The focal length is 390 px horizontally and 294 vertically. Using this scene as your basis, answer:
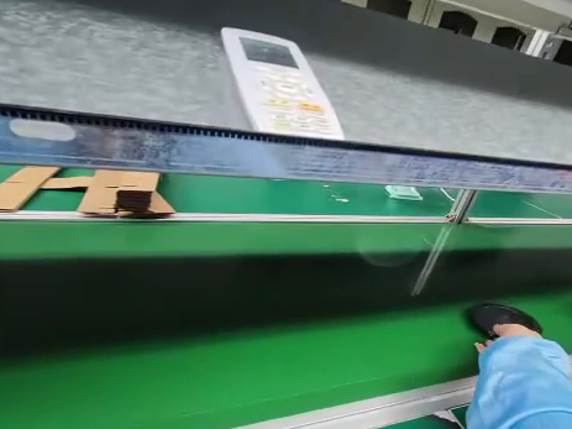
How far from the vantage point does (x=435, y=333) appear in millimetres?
600

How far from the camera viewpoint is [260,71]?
10.36 inches

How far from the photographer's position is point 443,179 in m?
0.245

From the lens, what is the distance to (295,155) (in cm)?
21.5

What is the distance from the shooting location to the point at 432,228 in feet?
3.833

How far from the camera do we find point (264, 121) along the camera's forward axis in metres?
0.223

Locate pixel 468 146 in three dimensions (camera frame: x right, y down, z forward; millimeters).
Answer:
(147, -73, 308)

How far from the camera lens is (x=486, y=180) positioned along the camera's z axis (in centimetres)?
25.5

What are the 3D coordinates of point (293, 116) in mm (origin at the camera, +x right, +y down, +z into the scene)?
(6, -68, 226)

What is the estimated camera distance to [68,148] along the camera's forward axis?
19.6cm

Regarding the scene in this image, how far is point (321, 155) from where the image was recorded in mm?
218

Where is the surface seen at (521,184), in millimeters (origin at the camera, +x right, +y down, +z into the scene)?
(170, -30, 265)
